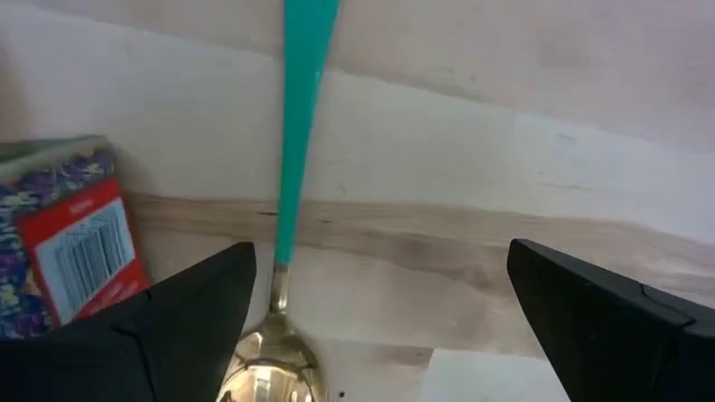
[request] lateral/vertical alignment correction for the teal-handled spoon located at [293, 168]
(in centimeters)
[reply] Left: 2.9 centimetres / up: 2.6 centimetres.
[request] From the fingertips, how far forward (along the gripper axis) is the teal-handled spoon located at [293, 168] (centimeters)?
[reply] Roughly 0.8 centimetres.
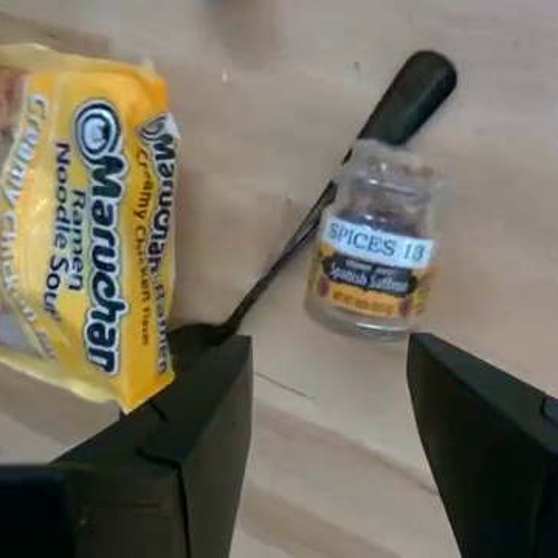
[request] lateral/vertical alignment correction for the spice jar
(in centimeters)
[reply] Right: 1.3 centimetres / up: 0.7 centimetres.
[request] From the fingertips, how far forward (along the gripper axis) is the spice jar (centimeters)?
[reply] Roughly 4.9 centimetres.
